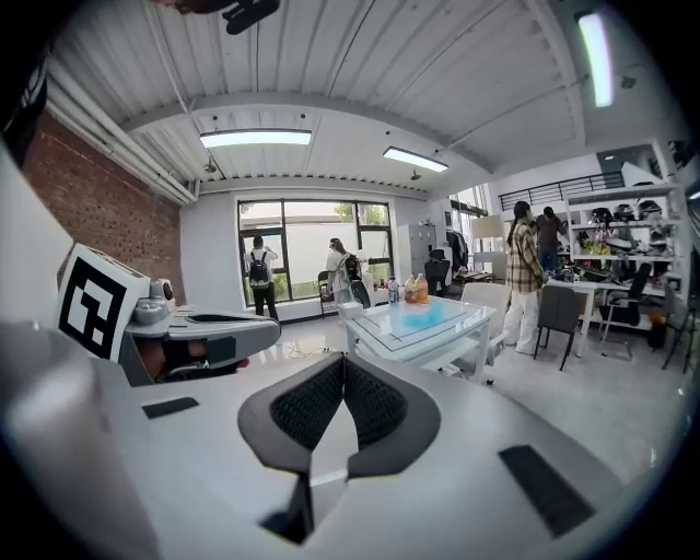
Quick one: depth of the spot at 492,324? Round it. The spot at 492,324 is at a depth of 103 cm.
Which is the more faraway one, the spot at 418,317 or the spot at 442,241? Out of the spot at 418,317 and the spot at 442,241, the one further from the camera is the spot at 442,241.
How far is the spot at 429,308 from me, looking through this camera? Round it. From where the picture was taken, the spot at 429,308 is about 100 cm away.
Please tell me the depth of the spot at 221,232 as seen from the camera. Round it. The z-distance from the camera to the spot at 221,232 is 266 cm.
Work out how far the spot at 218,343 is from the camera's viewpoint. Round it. The camera depth at the spot at 218,343 is 10 cm.
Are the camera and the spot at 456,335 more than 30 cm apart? yes
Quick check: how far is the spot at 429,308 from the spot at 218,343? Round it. Measured point to point, the spot at 429,308 and the spot at 218,343 are 111 cm apart.
